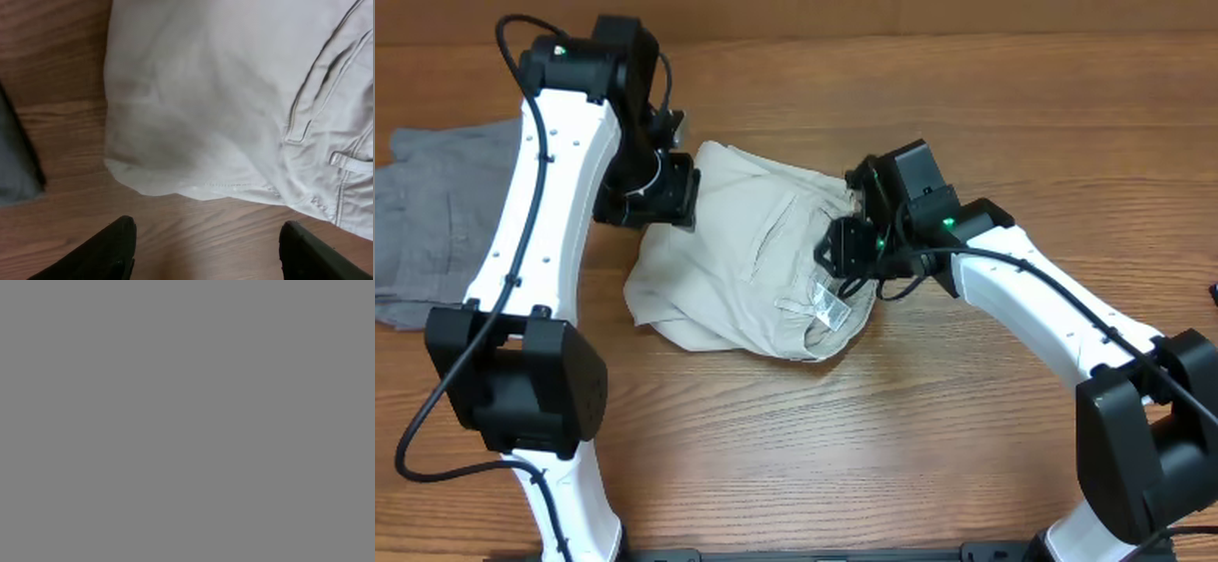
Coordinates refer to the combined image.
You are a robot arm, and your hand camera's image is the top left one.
Of the spot at pixel column 101, row 138 and the shorts at column 217, row 101, the one sitting further away is the spot at pixel column 101, row 138.
Seen from the camera, the spot at pixel column 327, row 154 lies at a depth of 8 inches.
The scene depth at the spot at pixel column 85, row 225 is 12 inches.
